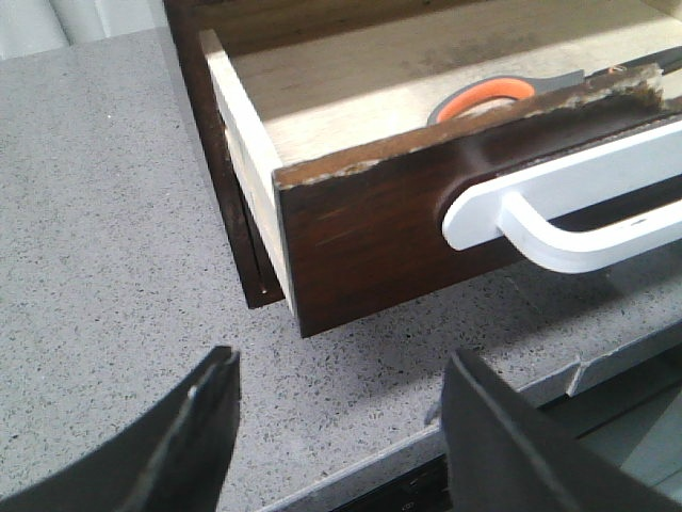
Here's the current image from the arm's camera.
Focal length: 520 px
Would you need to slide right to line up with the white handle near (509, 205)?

yes

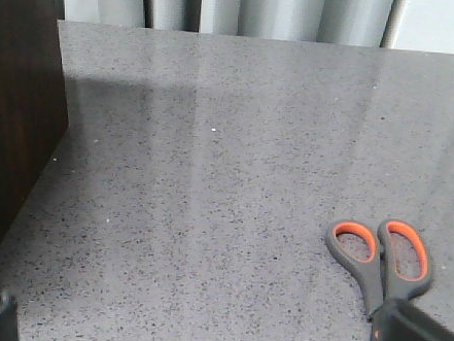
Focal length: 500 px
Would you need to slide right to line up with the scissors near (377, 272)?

yes

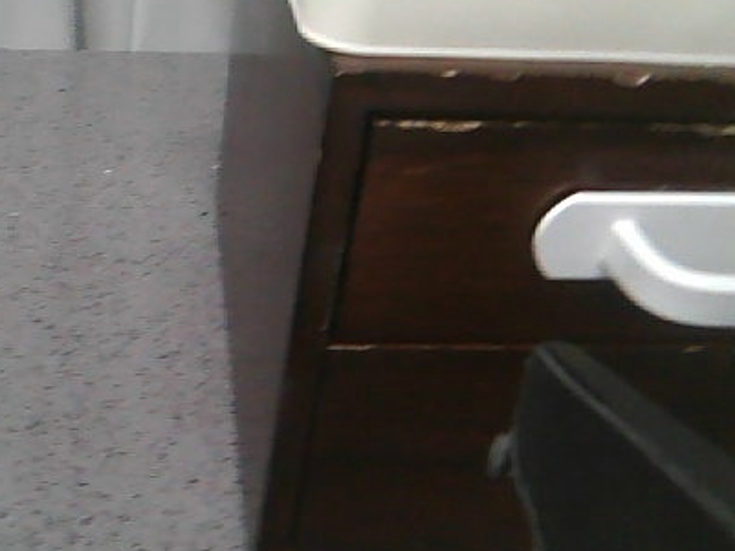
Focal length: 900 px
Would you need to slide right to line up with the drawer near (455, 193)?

yes

